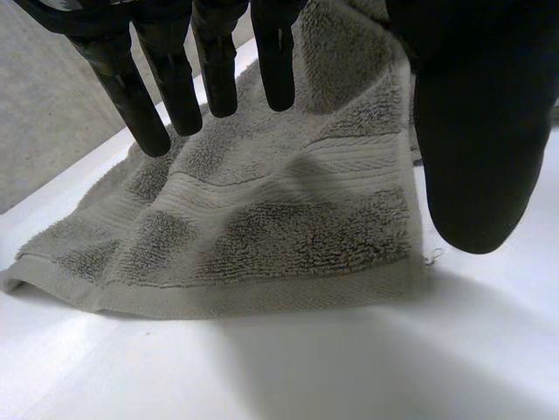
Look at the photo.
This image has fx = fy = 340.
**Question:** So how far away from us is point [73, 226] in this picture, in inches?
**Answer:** The depth is 11 inches.

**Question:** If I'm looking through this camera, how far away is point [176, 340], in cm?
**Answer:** Roughly 18 centimeters from the viewpoint.

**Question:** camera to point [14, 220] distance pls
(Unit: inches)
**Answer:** About 20 inches.

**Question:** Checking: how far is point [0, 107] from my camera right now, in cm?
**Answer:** Somewhere near 55 centimeters.

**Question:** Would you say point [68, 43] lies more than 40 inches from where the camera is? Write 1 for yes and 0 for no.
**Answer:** 0

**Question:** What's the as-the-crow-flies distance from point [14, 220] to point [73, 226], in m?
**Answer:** Straight line: 0.33 meters.

